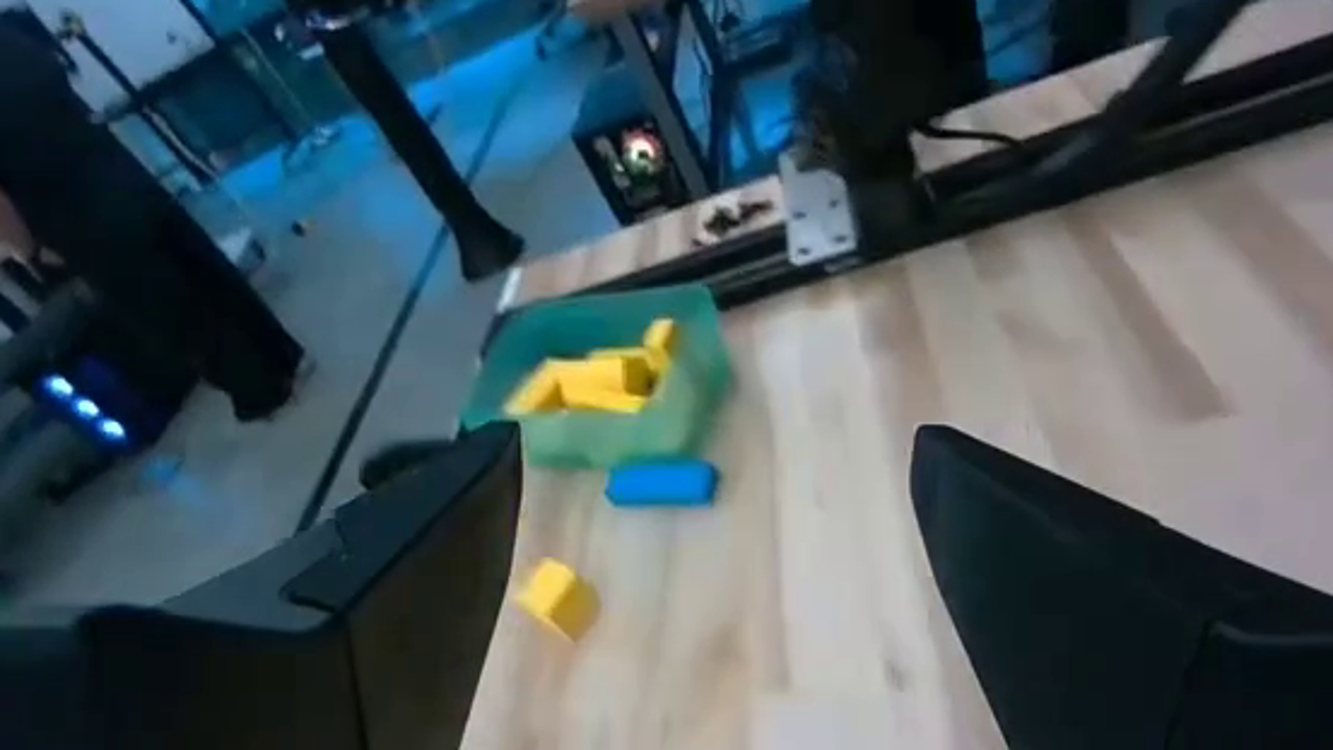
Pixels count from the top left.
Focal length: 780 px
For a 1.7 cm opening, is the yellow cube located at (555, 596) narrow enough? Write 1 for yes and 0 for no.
0
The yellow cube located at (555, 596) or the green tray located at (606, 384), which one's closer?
The yellow cube, by the look of it.
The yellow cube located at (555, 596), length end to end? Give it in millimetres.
Somewhere around 48 mm.
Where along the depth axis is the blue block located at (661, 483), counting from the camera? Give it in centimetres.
Roughly 50.9 cm from the viewpoint.
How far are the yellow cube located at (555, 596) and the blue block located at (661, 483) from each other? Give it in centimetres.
10.0 cm
